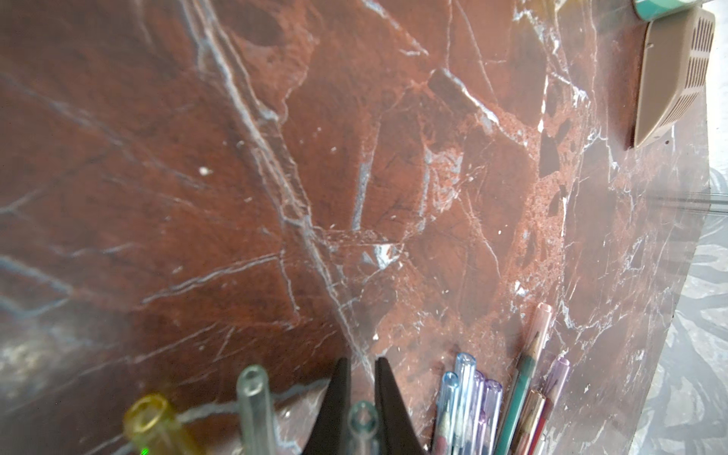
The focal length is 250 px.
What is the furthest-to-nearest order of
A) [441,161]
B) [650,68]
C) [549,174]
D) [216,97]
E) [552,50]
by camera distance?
[650,68] > [549,174] > [552,50] > [441,161] > [216,97]

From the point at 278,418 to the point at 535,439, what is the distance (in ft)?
0.722

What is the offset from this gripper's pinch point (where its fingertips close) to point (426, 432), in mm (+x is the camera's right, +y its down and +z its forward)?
(34, 51, 39)

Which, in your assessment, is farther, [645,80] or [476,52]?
[645,80]

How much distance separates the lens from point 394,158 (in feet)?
0.315

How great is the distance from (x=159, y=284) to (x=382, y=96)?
0.279ft

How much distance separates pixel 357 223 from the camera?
92mm

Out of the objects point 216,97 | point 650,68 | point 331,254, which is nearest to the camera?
point 216,97

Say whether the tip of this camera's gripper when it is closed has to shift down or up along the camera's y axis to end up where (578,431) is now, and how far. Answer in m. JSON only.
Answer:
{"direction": "down", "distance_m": 0.164}

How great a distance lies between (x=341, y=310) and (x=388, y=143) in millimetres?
60

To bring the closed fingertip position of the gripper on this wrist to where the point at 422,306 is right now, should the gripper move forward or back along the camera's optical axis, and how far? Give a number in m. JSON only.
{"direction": "forward", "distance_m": 0.022}

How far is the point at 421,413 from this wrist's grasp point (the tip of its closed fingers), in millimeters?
60

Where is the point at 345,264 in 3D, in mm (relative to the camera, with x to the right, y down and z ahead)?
(-6, 13, 92)

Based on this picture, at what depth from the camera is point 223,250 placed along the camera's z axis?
0.071 m

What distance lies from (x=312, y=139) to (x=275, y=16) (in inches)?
1.21

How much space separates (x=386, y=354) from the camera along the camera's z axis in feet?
0.361

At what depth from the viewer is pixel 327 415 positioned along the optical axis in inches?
2.62

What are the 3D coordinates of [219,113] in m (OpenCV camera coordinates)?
(-0.037, -0.027, 0.066)

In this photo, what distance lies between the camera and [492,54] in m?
0.115

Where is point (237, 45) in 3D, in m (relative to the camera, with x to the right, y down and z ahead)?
(-0.032, -0.043, 0.065)

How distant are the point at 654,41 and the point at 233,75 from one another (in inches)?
12.16

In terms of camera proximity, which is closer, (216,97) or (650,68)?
(216,97)

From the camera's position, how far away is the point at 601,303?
10.03 inches

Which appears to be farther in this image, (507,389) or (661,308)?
(661,308)

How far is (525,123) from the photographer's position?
13.6 cm

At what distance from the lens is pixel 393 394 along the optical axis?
74mm

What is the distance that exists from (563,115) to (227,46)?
183 millimetres
